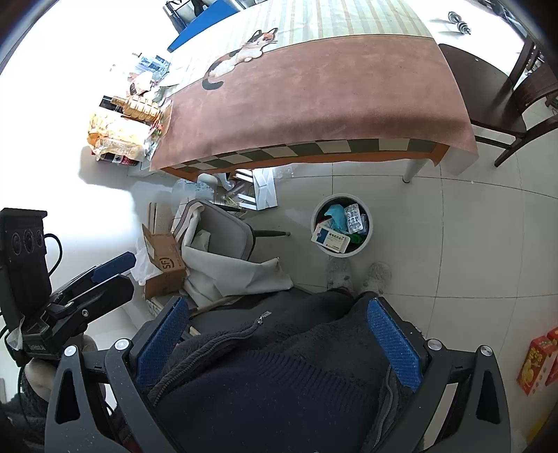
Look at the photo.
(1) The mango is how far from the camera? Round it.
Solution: I can't see the mango here.
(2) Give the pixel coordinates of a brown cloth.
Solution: (314, 94)
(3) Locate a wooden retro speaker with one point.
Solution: I can't tell, because I don't see any wooden retro speaker.
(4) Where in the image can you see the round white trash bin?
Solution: (349, 253)
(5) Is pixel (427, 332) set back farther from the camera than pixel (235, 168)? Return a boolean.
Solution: true
